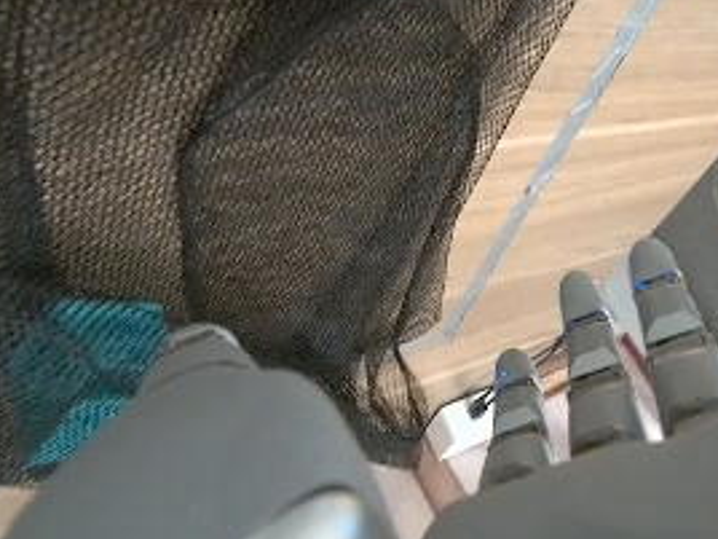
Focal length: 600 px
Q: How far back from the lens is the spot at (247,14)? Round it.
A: around 0.23 m
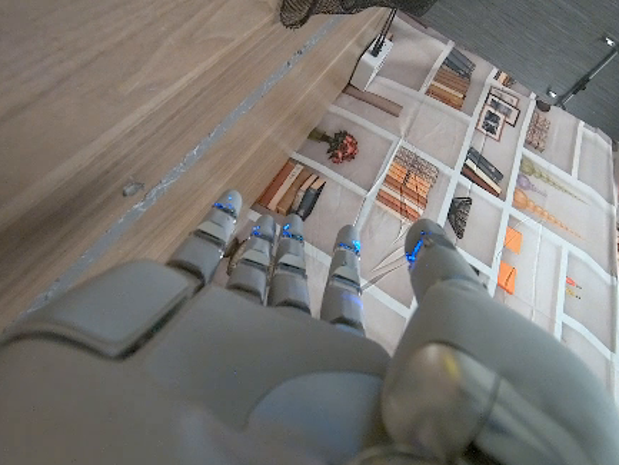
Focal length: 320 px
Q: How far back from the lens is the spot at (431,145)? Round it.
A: around 0.78 m
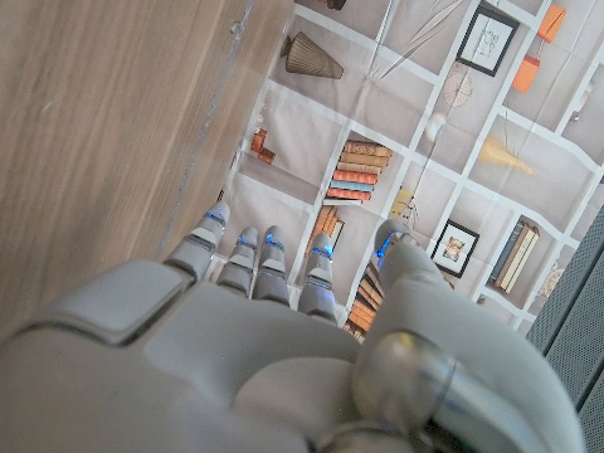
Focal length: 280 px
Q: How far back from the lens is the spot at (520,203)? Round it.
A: around 0.69 m
